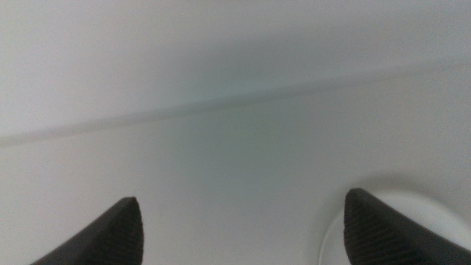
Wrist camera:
What is the fingertip distance to the white bowl at <440, 220>? Report lengths in cm. Leave out the unit.

37.2

